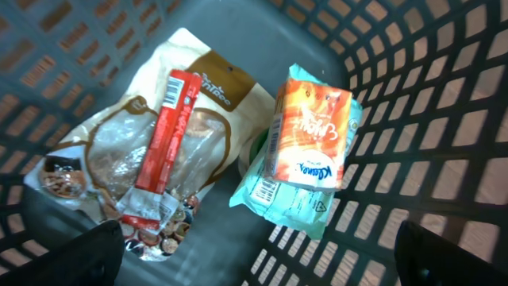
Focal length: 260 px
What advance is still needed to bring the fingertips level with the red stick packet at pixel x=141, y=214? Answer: About 11.5 cm
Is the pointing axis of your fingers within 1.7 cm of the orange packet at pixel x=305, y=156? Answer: No
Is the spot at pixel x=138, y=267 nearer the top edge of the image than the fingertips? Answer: No
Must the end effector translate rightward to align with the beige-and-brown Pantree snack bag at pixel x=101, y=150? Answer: No
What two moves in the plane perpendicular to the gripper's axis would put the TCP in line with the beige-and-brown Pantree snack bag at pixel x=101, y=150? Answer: Left 14.7 cm; down 4.2 cm
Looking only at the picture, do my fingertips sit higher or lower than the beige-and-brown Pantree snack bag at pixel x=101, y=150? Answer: Lower
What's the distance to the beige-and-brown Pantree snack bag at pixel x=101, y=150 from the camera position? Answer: About 24.6 cm
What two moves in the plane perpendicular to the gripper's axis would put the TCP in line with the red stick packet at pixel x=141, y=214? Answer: Left 10.5 cm; down 9.2 cm
